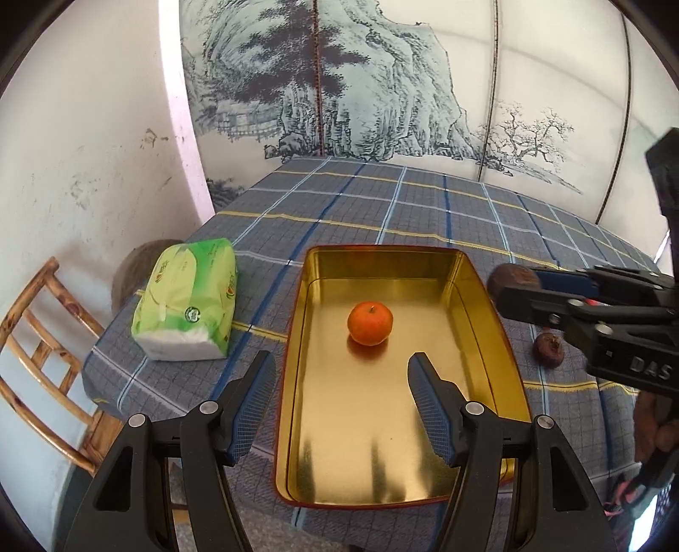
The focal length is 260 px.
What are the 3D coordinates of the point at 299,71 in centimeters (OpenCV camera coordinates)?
(-11.6, -61.8, 54.7)

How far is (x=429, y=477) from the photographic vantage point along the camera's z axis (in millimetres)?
151

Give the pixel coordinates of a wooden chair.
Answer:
(38, 361)

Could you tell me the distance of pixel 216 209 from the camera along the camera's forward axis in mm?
973

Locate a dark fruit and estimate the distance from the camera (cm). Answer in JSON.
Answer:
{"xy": [548, 349], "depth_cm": 20.0}

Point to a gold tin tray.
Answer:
[488, 306]

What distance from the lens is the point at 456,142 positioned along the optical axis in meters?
0.619

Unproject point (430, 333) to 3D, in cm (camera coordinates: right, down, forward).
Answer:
(9.0, 4.6, 24.9)

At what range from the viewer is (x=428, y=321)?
26.0 centimetres

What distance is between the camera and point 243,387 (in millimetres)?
85

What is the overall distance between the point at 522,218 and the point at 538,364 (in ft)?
1.188

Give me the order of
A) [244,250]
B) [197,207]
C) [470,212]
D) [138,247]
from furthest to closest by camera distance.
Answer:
[197,207] > [138,247] > [470,212] > [244,250]

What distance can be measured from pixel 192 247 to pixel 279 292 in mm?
115

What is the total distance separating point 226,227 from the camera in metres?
0.404

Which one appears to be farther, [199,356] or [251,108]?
[251,108]

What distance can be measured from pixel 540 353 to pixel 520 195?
52.9 cm

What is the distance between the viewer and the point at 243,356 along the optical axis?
0.233 meters

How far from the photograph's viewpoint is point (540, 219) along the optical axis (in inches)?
17.62

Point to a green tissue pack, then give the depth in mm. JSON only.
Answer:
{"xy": [187, 302], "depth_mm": 213}

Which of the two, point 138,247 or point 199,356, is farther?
point 138,247

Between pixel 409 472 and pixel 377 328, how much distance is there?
0.125 meters
